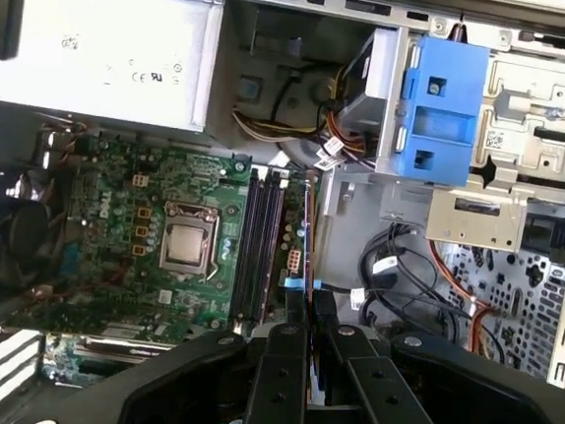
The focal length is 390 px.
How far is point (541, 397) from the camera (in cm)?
8.0
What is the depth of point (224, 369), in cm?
10.2
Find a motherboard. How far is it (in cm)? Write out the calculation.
Location: (155, 216)
Endpoints: (115, 336), (145, 145)
Apparent size = sqrt((145 - 115)^2 + (336 - 145)^2) = 193 px
Actual size ≈ 17.5 cm
Depth = focal length * actual size / apparent size = 390 * 17.5 / 193 = 35.4 cm
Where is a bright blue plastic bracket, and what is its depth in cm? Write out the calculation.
Location: (443, 89)
Endpoints: (427, 180), (451, 42)
Apparent size = sqrt((451 - 427)^2 + (180 - 42)^2) = 140 px
Actual size ≈ 8.1 cm
Depth = focal length * actual size / apparent size = 390 * 8.1 / 140 = 22.6 cm
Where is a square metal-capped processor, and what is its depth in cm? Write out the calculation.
Location: (187, 246)
Endpoints: (187, 273), (194, 205)
Apparent size = sqrt((194 - 187)^2 + (273 - 205)^2) = 68 px
Actual size ≈ 6.6 cm
Depth = focal length * actual size / apparent size = 390 * 6.6 / 68 = 37.9 cm
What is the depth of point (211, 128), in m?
0.258
